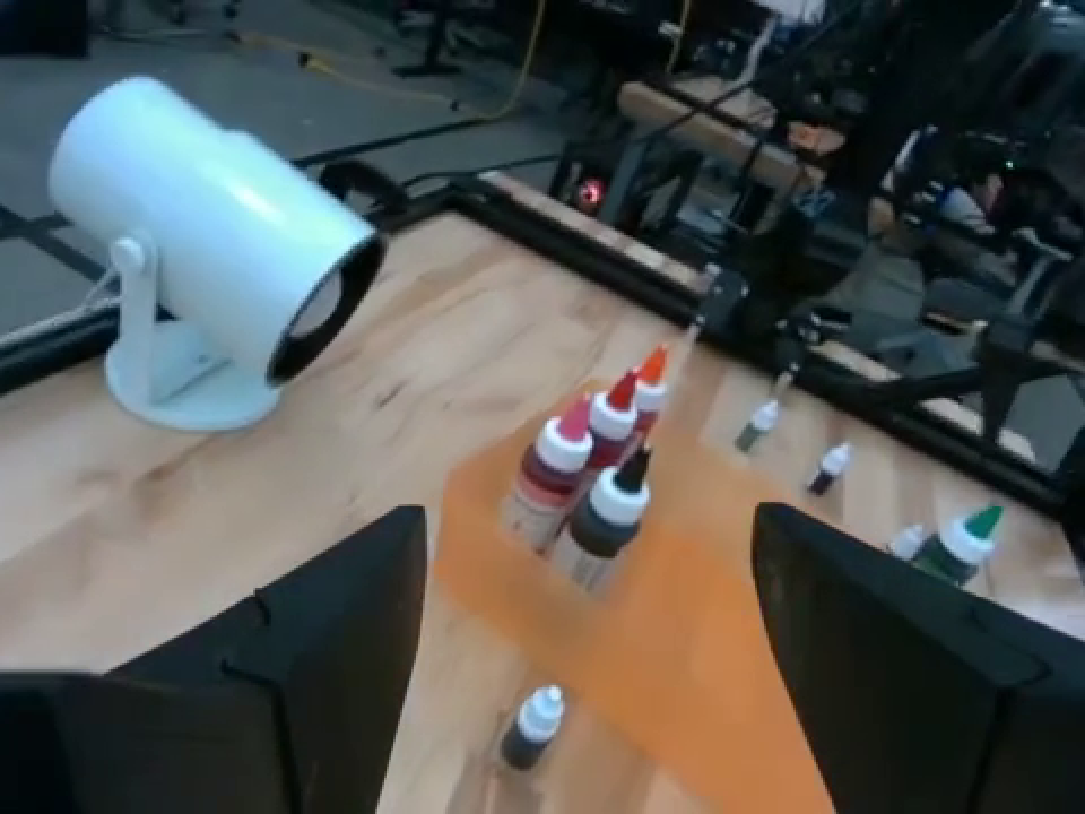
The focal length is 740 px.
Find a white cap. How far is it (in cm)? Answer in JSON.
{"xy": [541, 711], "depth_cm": 31.8}
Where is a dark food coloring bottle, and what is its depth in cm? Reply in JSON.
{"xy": [602, 527], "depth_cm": 36.8}
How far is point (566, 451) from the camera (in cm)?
37.9
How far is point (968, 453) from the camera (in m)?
0.76
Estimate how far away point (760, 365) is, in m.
0.78
